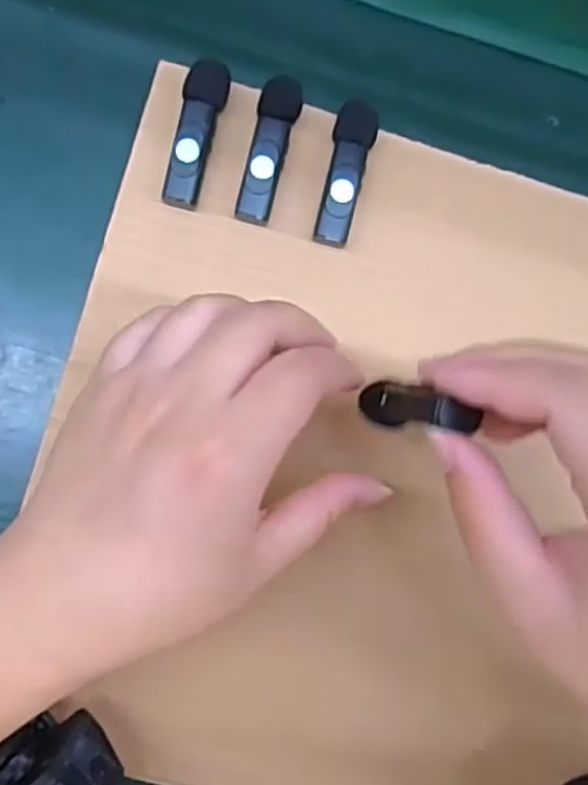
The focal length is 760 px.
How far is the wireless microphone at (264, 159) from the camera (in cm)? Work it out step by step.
Edges: (288, 75), (246, 222)
Actual size parallel to the image plane: about 6.7 cm
Size in the image = sqrt((288 - 246)^2 + (222 - 75)^2) = 153 px
Distance from the camera = focal length * actual size / size in the image = 760 * 6.7 / 153 = 33.3 cm
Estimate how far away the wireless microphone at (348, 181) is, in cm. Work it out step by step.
Edges: (364, 101), (323, 243)
Actual size parallel to the image plane: about 6.6 cm
Size in the image = sqrt((364 - 323)^2 + (243 - 101)^2) = 148 px
Distance from the camera = focal length * actual size / size in the image = 760 * 6.6 / 148 = 33.9 cm
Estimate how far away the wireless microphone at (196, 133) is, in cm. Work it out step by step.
Edges: (214, 59), (172, 206)
Actual size parallel to the image plane: about 6.7 cm
Size in the image = sqrt((214 - 172)^2 + (206 - 59)^2) = 153 px
Distance from the camera = focal length * actual size / size in the image = 760 * 6.7 / 153 = 33.3 cm
